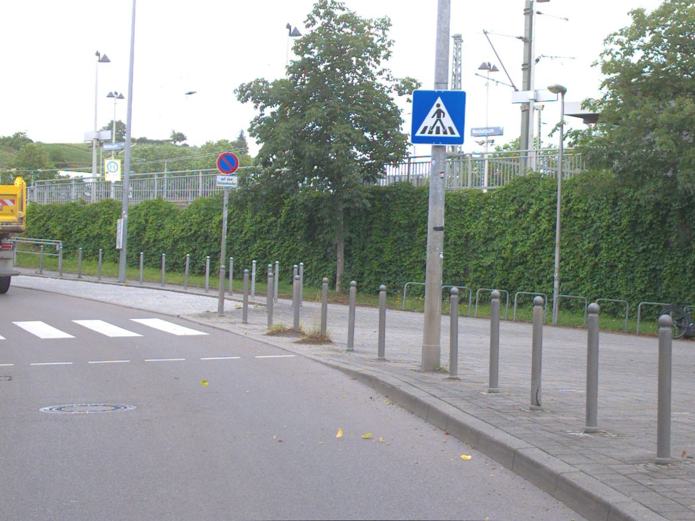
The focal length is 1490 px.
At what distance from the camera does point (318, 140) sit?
44477 millimetres

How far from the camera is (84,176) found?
183 feet

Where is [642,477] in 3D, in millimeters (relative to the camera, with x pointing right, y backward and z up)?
(1744, -8776, -1272)

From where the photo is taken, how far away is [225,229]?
50690mm

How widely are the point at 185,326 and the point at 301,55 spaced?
2703 centimetres

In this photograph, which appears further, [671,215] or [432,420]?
[671,215]

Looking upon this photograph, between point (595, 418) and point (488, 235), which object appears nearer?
point (595, 418)

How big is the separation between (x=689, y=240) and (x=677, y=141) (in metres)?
5.93

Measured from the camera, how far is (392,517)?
26.9ft

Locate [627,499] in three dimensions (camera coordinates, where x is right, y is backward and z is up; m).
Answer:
(1.51, -8.01, -1.28)

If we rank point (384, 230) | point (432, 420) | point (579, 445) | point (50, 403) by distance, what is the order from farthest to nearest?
point (384, 230)
point (50, 403)
point (432, 420)
point (579, 445)

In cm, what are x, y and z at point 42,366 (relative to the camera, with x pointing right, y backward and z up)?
(-367, -1791, -126)

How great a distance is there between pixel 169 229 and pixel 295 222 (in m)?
6.08

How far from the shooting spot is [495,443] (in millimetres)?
10413

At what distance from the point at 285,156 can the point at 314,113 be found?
87.4 inches

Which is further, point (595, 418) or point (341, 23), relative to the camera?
point (341, 23)

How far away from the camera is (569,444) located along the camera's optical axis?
400 inches

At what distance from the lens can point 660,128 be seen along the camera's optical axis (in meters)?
37.9

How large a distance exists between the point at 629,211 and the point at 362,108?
8.47 m

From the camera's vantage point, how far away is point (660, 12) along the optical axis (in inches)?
1509

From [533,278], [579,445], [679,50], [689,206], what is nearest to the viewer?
[579,445]

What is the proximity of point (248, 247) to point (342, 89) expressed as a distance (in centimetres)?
823

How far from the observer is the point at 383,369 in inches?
653
